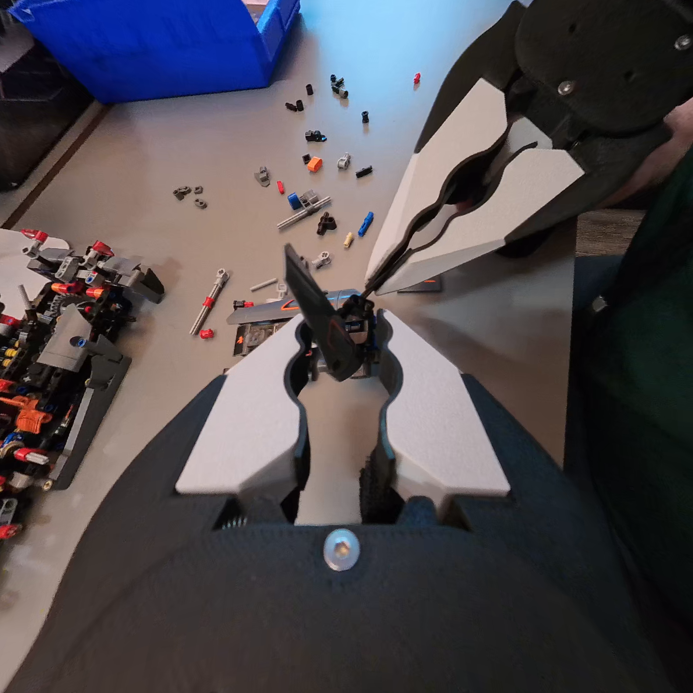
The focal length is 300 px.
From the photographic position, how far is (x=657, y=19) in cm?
11.6

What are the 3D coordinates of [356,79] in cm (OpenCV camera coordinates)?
(1.2, -31.0, 34.1)

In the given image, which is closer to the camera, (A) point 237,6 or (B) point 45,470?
(B) point 45,470

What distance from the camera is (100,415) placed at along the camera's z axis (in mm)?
227

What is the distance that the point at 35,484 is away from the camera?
8.17 inches

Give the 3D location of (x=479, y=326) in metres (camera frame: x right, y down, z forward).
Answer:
(0.093, -0.014, 0.208)

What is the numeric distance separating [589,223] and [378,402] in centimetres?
130.9

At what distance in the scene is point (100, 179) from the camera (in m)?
0.353

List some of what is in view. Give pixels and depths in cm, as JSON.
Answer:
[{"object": "small sub-assembly", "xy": [315, 308], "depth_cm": 11.9}, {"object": "blue bin", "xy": [163, 48], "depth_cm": 33.9}, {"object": "partly built car chassis", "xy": [48, 354], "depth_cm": 20.2}]

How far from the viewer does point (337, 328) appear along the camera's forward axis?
0.137 m

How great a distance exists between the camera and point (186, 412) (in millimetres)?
80

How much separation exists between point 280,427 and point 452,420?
0.044 metres

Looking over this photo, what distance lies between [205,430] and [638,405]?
0.229 m

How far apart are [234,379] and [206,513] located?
4.0 cm

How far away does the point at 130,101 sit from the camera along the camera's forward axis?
41.0 cm

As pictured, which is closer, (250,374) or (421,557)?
(421,557)

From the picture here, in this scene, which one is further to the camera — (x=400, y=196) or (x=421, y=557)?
(x=400, y=196)

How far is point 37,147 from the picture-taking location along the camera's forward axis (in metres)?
0.385
